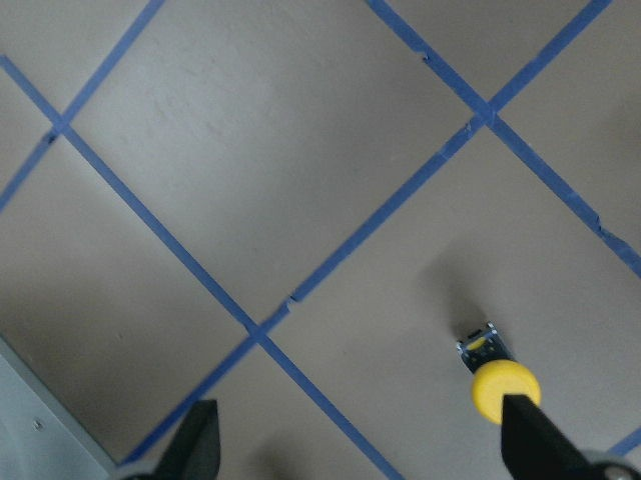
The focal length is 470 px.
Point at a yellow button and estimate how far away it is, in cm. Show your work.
Pixel: (499, 377)
Edges: (473, 402), (533, 374)
Apparent size = √((533 − 473)² + (402 − 374)²) = 66 px
Real size ≈ 4.0 cm
Distance from the camera = focal length × real size / apparent size = 470 × 4.0 / 66 = 28.5 cm
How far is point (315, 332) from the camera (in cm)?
36.9
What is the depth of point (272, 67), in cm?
35.0
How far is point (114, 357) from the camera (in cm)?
41.2
